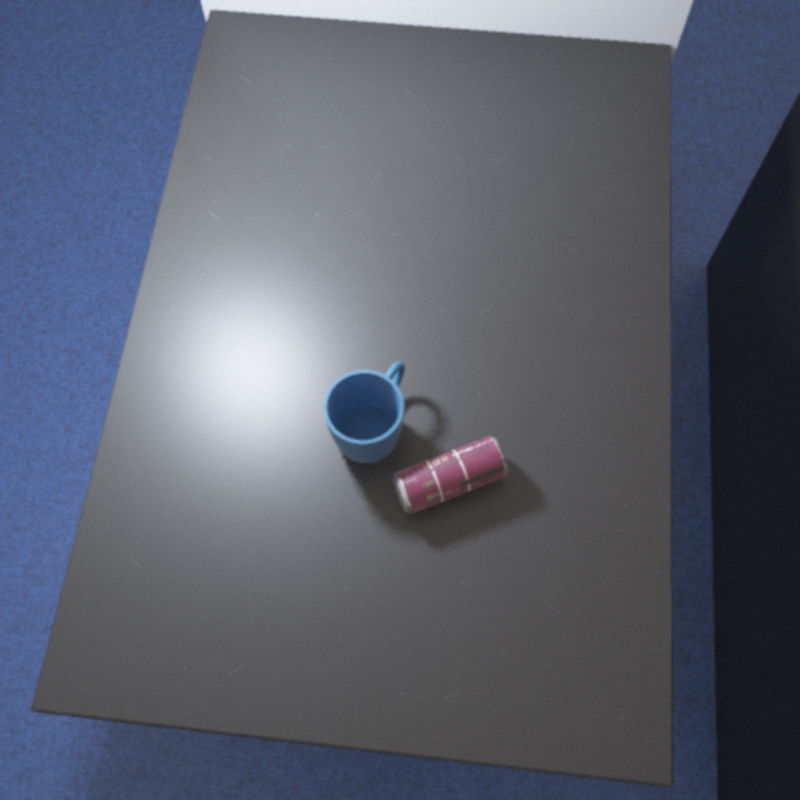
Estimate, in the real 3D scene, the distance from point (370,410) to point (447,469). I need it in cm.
15

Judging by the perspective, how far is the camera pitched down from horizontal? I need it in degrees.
66

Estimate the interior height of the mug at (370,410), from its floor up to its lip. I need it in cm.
9

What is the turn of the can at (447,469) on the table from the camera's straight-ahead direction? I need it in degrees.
69

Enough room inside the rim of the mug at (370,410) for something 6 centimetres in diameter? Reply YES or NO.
YES.

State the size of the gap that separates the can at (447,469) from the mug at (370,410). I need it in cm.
3

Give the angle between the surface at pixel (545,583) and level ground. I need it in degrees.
0

